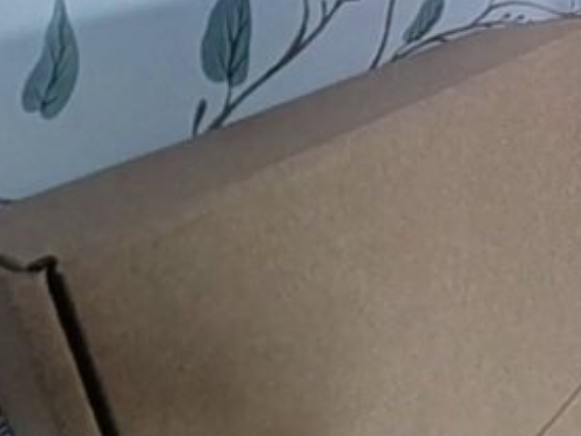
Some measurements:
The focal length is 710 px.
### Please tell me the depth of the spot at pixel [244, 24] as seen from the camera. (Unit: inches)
Roughly 6.5 in.

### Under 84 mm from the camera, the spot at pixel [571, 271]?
No.

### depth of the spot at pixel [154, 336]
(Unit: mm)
Roughly 93 mm.

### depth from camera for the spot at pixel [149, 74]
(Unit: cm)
Roughly 15.0 cm.

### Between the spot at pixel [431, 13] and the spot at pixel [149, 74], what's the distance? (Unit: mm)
Roughly 103 mm.

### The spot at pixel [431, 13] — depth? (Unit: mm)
Roughly 213 mm.

